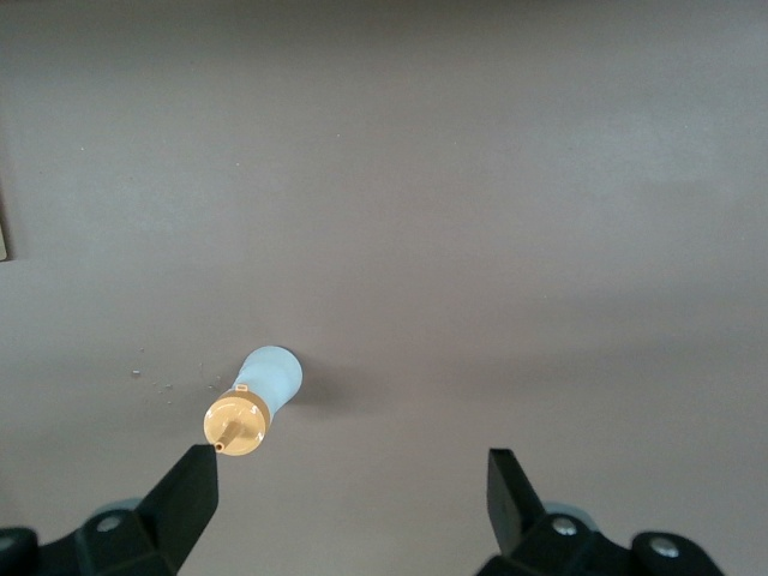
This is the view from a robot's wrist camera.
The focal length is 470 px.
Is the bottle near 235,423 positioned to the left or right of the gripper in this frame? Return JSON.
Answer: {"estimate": "left"}
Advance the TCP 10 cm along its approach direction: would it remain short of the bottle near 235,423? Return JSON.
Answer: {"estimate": true}
